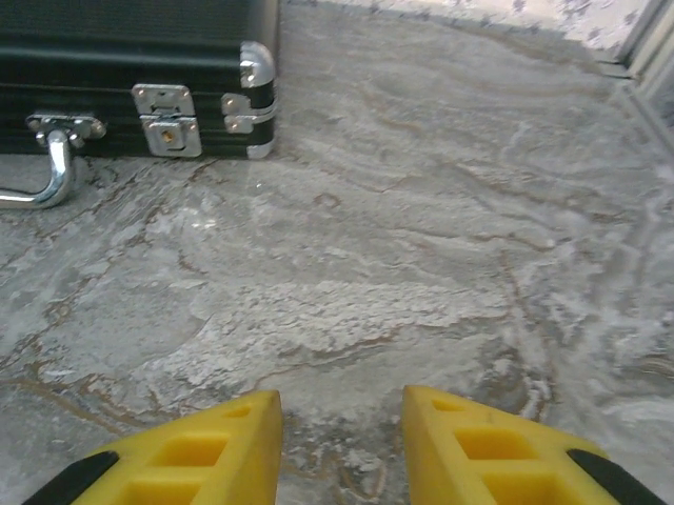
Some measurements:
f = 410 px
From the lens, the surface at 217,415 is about 3.1 inches away.
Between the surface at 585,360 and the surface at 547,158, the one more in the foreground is the surface at 585,360.
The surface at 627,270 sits 8.5 inches from the camera.
